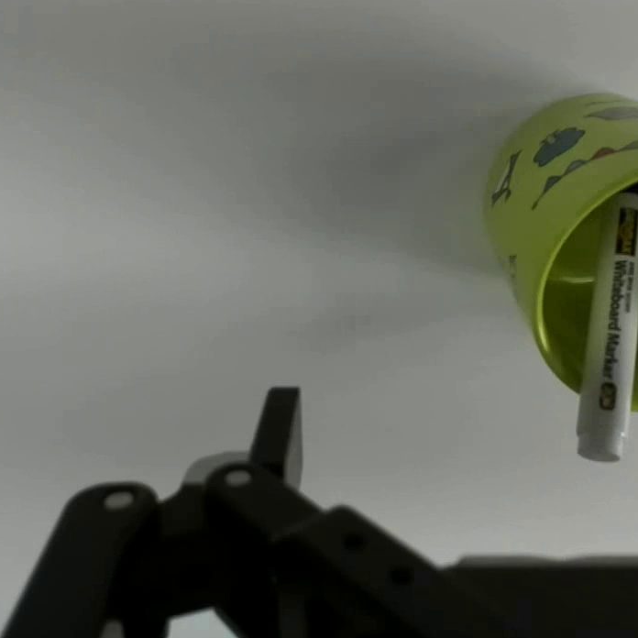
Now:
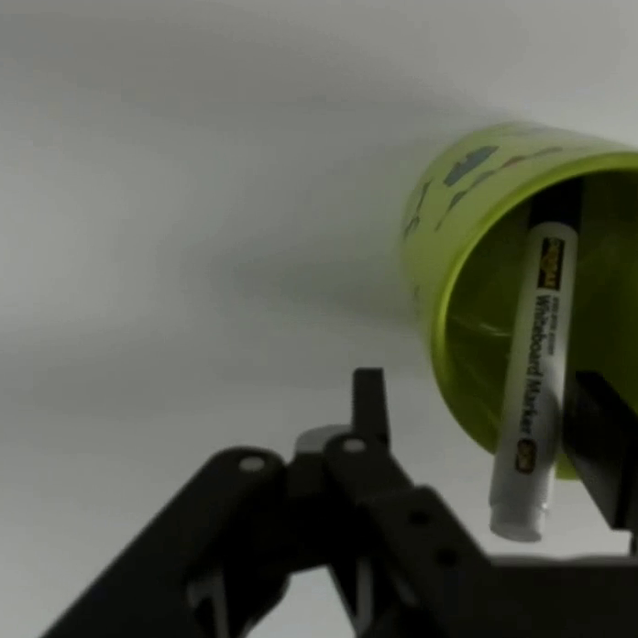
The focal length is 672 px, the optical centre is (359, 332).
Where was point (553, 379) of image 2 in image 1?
[629, 331]
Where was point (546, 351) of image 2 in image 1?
[624, 309]
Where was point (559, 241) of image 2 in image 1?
[634, 211]
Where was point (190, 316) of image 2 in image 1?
[299, 269]
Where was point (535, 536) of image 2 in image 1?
[615, 458]
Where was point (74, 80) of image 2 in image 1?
[203, 68]
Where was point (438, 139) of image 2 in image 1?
[522, 111]
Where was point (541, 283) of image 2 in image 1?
[618, 249]
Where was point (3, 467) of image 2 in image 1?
[140, 397]
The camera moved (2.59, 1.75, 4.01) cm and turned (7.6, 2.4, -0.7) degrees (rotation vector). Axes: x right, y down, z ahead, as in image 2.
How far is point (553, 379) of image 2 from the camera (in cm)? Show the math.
Same point in image 1: (629, 331)
Lens distortion: small
Corrected for the turn = (629, 331) rotated by (-7.6, -2.4, 0.7) degrees = (598, 423)
Disparity in x = 598 − 553 = 45 px
Pixels from centre = 598 − 359 = 239 px
Depth = (focal length × move right − pixels from centre × move ahead) ÷ disparity = (672 × 2.59 − 239 × 4.01) ÷ 45 = (1740.48 − 958.39) ÷ 45 = 782.09 ÷ 45 = 17.4 cm
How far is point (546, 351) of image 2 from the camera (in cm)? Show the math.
Same point in image 1: (624, 309)
Lens distortion: small
Corrected for the turn = (624, 309) rotated by (-7.6, -2.4, 0.7) degrees = (593, 401)
Disparity in y = 401 − 351 = 50 px
Pixels from centre = 401 − 332 = 69 px
Depth = (focal length × move down − pixels from centre × move ahead) ÷ disparity = (672 × 1.75 − 69 × 4.01) ÷ 50 = (1176 − 276.69) ÷ 50 = 899.31 ÷ 50 = 18.0 cm
